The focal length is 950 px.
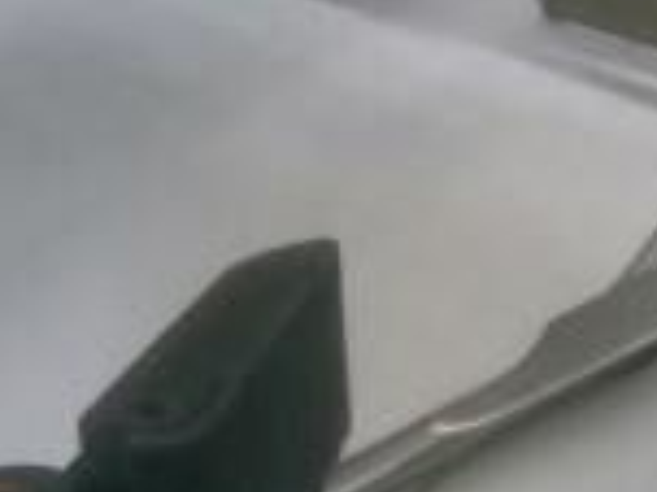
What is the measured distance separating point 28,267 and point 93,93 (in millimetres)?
93

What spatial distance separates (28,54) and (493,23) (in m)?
0.198

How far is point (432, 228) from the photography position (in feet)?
0.897

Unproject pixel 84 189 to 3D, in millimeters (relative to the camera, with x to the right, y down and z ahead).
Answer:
(-77, -19, 343)

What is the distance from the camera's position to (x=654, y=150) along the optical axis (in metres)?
0.266

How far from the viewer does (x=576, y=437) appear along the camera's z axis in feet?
0.682

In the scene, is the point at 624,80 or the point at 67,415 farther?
the point at 624,80

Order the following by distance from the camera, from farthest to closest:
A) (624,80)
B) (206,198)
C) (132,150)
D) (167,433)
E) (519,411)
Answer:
(132,150), (206,198), (624,80), (519,411), (167,433)

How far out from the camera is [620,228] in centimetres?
24.8

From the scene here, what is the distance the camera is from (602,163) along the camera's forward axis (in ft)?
0.884

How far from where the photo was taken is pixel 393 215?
28.3cm

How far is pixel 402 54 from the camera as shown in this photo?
1.132 feet

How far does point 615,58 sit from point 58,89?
0.714ft

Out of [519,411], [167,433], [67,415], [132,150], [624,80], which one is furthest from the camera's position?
[132,150]

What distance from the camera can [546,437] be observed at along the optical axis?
211 millimetres

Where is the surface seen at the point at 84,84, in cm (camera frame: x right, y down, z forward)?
(-9.0, -6.2, 39.6)

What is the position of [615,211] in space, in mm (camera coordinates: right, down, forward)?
(79, -10, 254)

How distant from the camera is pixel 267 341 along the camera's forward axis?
0.082 m

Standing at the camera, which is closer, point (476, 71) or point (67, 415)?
point (67, 415)

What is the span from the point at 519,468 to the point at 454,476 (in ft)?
0.049

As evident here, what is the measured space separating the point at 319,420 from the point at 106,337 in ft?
0.656

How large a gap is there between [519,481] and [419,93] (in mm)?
158

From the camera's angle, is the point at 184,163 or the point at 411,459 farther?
the point at 184,163
